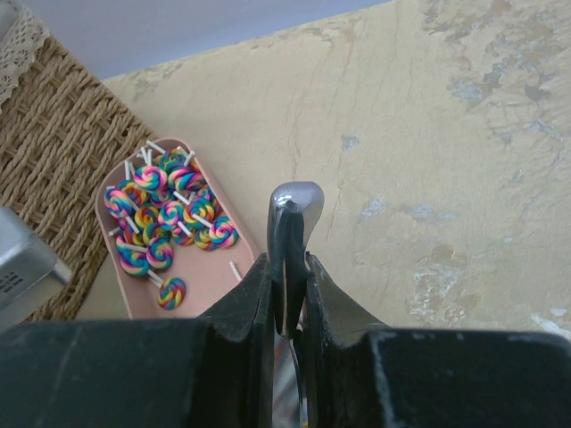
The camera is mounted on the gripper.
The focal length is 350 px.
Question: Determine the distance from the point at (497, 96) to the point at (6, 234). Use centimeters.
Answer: 33.9

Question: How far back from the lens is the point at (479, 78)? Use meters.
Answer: 0.304

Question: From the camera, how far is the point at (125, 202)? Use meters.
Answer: 0.285

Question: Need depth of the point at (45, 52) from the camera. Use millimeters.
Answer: 257

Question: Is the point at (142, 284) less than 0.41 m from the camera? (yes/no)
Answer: Yes.

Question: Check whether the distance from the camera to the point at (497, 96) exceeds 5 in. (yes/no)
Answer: Yes.

